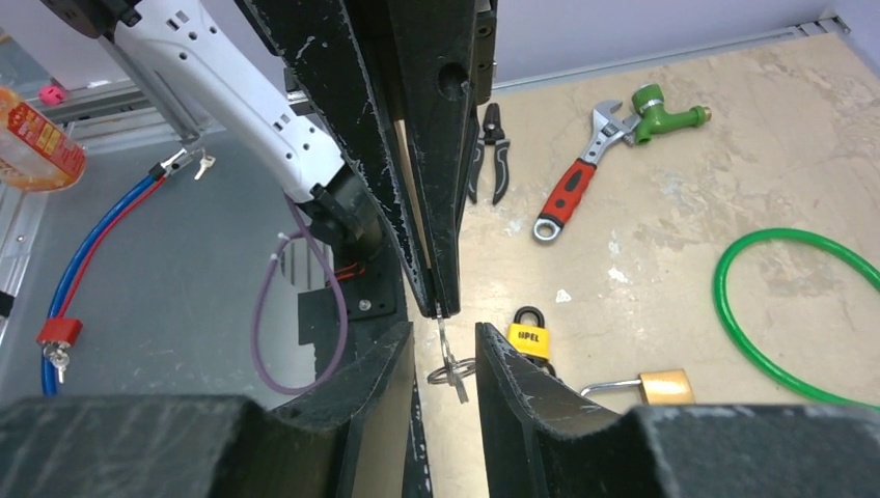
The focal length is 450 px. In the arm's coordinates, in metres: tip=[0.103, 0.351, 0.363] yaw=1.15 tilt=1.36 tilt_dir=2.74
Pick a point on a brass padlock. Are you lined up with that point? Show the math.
Brass padlock: at (664, 386)
Spot straight below the gripper: (479, 462)
Error right in the picture ≈ 0.190 m
Error up in the picture ≈ 0.065 m
Picture right, in the arm's axes = (cos(yaw), sin(yaw)) = (cos(1.15), sin(1.15)) = (0.408, 0.913)
Picture up, in the arm's axes = (-sin(yaw), cos(yaw)) = (-0.913, 0.408)
Move = error right × picture right + error up × picture up = 0.190 × (0.408, 0.913) + 0.065 × (-0.913, 0.408) = (0.018, 0.200) m
Goal = tip + move = (0.103, 0.351) + (0.018, 0.200) = (0.121, 0.551) m
Length of the move = √(0.018² + 0.200²) = 0.201 m
Lined up (within 0.02 m)? 0.201 ≥ 0.02, so no
